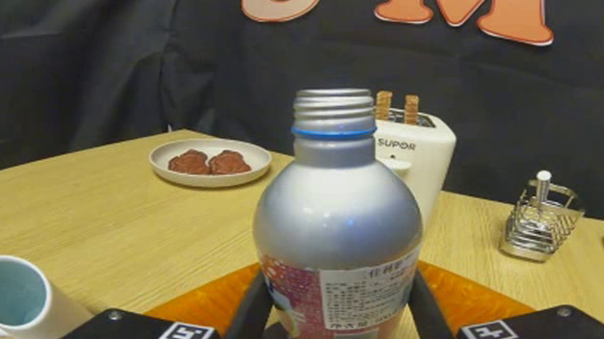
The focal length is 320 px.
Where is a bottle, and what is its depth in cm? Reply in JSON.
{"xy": [337, 233], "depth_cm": 9.6}
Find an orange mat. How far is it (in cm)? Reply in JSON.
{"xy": [477, 300], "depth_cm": 9.9}
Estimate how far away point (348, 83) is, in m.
0.671
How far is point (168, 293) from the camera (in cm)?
21.5
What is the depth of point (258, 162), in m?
0.531
